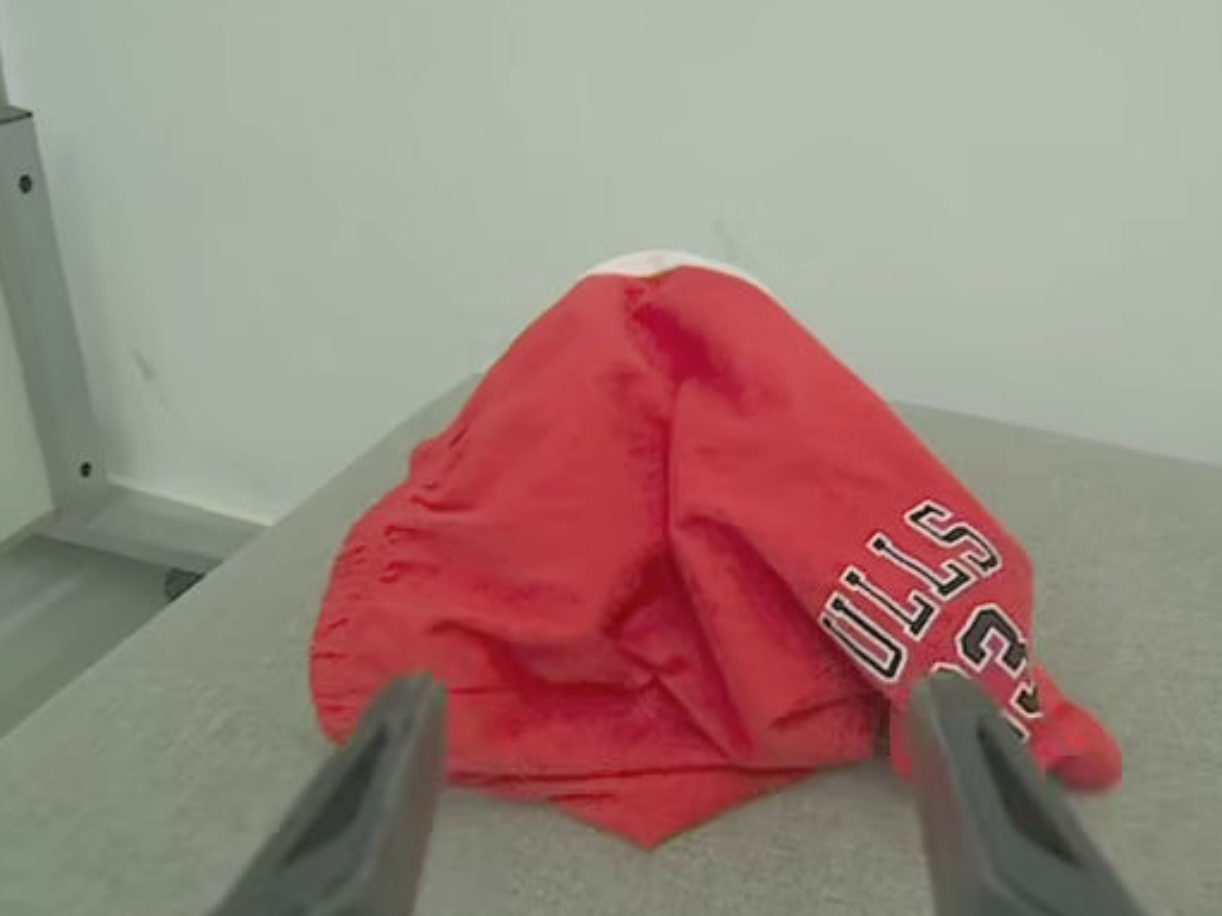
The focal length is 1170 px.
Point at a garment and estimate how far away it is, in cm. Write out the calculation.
Position in the image: (677, 553)
Opposite edges: (575, 814), (921, 446)
Span in the image = √((921 − 575)² + (814 − 446)²) = 505 px
Real span ≈ 12.8 cm
Distance = focal length × real span / span in the image = 1170 × 12.8 / 505 = 29.7 cm
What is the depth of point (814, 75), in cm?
65.4
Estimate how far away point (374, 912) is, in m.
0.084
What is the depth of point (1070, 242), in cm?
65.2
